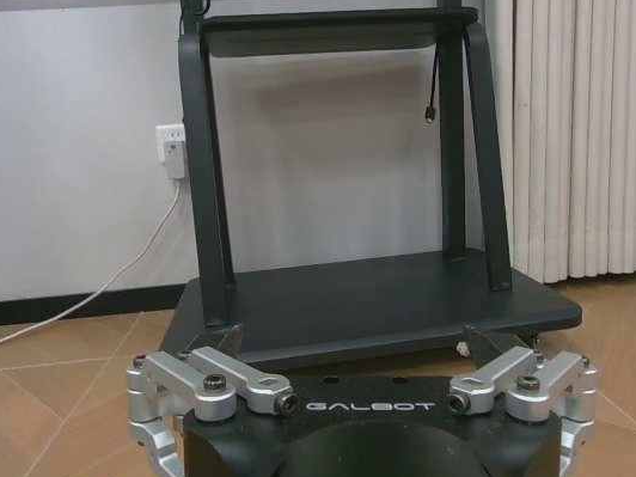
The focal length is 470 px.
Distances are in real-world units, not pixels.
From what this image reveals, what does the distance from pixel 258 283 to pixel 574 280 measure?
75.7cm

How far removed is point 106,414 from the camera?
2.412 ft

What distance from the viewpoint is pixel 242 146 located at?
1.082 meters

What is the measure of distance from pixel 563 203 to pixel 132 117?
38.65 inches

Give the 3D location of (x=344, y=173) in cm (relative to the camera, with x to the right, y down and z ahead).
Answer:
(6.5, -15.5, 111.8)

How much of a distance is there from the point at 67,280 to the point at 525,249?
1.060 meters

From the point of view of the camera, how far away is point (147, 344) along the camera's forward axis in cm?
96.2

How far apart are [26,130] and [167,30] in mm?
382

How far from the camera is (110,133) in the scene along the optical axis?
3.455 feet

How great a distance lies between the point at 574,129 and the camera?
98.9cm

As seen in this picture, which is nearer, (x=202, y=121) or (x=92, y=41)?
(x=202, y=121)

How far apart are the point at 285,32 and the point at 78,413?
2.314 ft

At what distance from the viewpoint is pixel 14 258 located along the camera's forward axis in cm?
110.0

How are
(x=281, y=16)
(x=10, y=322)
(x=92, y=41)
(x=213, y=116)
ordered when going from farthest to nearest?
(x=10, y=322) → (x=92, y=41) → (x=213, y=116) → (x=281, y=16)

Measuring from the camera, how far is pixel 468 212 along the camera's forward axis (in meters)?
1.089

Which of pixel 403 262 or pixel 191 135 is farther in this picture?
pixel 403 262

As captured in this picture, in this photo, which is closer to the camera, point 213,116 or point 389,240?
point 213,116

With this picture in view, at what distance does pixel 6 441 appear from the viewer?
0.688 meters

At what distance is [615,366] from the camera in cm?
74.6

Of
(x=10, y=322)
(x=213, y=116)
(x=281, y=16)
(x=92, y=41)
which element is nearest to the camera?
(x=281, y=16)

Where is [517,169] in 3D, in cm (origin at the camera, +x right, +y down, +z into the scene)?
(43.0, -15.0, 99.2)

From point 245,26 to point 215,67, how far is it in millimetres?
314

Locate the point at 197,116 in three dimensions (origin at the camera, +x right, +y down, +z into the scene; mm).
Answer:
(-203, -207, 795)
